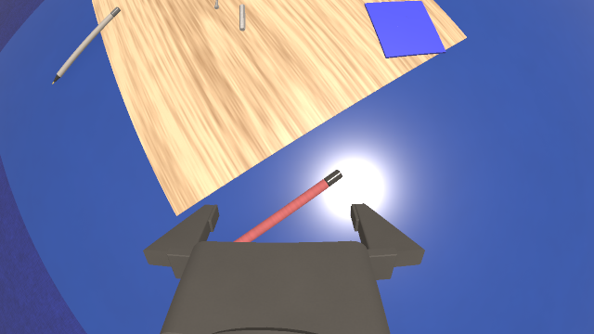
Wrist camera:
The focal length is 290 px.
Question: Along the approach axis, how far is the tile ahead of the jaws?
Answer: 13.9 cm

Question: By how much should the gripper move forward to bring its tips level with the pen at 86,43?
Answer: 14.4 cm

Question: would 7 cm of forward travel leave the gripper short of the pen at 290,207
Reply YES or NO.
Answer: NO

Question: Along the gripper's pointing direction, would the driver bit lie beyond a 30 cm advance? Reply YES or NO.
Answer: NO

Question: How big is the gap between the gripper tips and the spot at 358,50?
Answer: 17.1 cm

